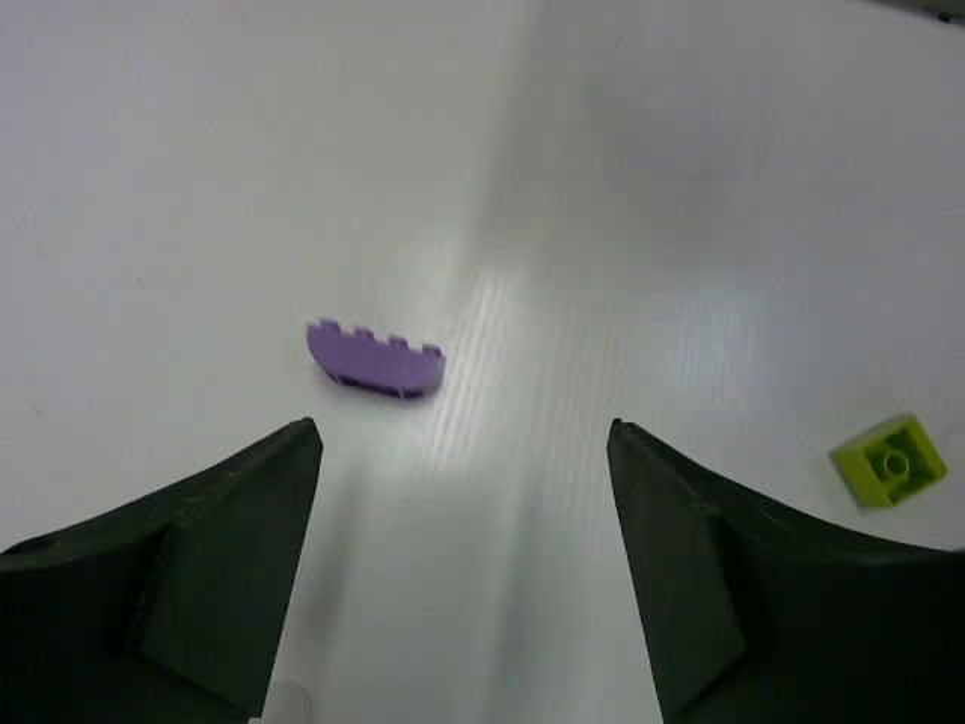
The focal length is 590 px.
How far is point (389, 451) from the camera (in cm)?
28.4
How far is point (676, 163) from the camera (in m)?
0.335
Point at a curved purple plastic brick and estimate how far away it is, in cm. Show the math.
Position in the image: (356, 361)
Edges: (310, 345), (442, 377)
Size in pixels = √((442 - 310)² + (377 - 345)²) = 136 px
Real size ≈ 6.3 cm
Depth = focal length × real size / size in pixels = 590 × 6.3 / 136 = 27.3 cm
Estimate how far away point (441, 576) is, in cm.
27.3
